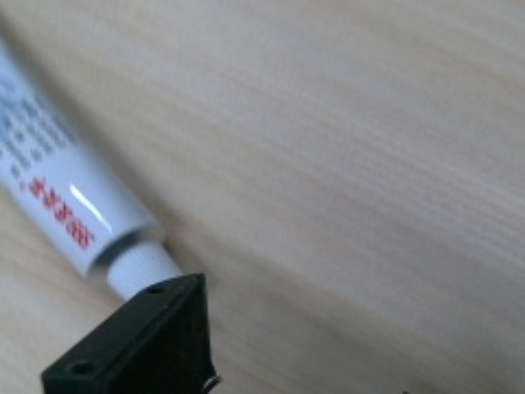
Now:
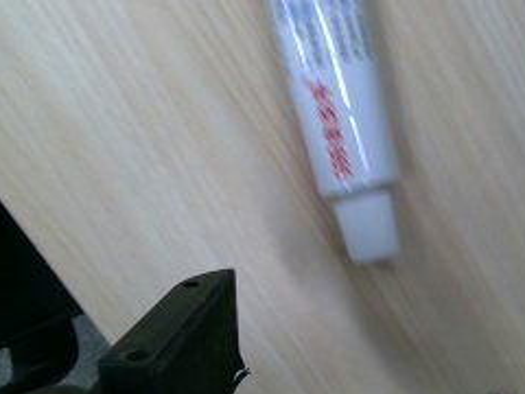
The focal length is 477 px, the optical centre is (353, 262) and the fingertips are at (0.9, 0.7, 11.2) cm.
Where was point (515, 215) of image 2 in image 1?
[304, 213]
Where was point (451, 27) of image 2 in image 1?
[158, 101]
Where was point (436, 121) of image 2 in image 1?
[185, 175]
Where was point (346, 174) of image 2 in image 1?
[89, 239]
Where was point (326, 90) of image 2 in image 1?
[42, 182]
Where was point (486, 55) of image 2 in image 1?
[201, 106]
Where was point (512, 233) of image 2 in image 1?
[312, 228]
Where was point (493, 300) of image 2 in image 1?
[335, 300]
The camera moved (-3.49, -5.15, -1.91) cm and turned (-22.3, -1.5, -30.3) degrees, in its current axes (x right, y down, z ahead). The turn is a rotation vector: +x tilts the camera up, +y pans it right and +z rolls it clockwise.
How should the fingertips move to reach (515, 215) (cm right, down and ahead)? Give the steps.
Same point in image 1: (304, 213)
Lens distortion: small
Without the rotation = (304, 213) rotated by (22.3, 1.5, 30.3) degrees = (399, -2)
Shift in y = -2 - 215 = -217 px
Pixels from centre = -2 - 262 = -264 px
Depth = (focal length * move down - pixels from centre * move ahead) / shift = (477 * (-5.15) - (-264) * (-1.91)) / (-217) = (-2456.55 - 504.24) / (-217) = -2960.79 / (-217) = 13.6 cm
Right of the camera = (x - centre x) * depth / focal length = (515 - 353) * 13.6 / 477 = 4.6 cm
Down from the camera = (y - centre y) * depth / focal length = (215 - 262) * 13.6 / 477 = -1.3 cm
From the fingertips = (right, down, depth) - fingertips = (4.6, -1.3, 13.6) - (0.9, 0.7, 11.2) = (3.7, -2.0, 2.4) cm
If I closed now, would that point be between the fingertips? no
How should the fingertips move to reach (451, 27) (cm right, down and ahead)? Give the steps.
Same point in image 1: (158, 101)
Lens distortion: small
Without the rotation = (158, 101) rotated by (22.3, 1.5, 30.3) degrees = (312, -248)
Shift in y = -248 - 27 = -275 px
Pixels from centre = -248 - 262 = -510 px
Depth = (focal length * move down - pixels from centre * move ahead) / shift = (477 * (-5.15) - (-510) * (-1.91)) / (-275) = (-2456.55 - 974.1) / (-275) = -3430.65 / (-275) = 12.5 cm
Right of the camera = (x - centre x) * depth / focal length = (451 - 353) * 12.5 / 477 = 2.6 cm
Down from the camera = (y - centre y) * depth / focal length = (27 - 262) * 12.5 / 477 = -6.2 cm
From the fingertips = (right, down, depth) - fingertips = (2.6, -6.2, 12.5) - (0.9, 0.7, 11.2) = (1.7, -6.9, 1.3) cm
If I closed now, would that point be between the fingertips? no
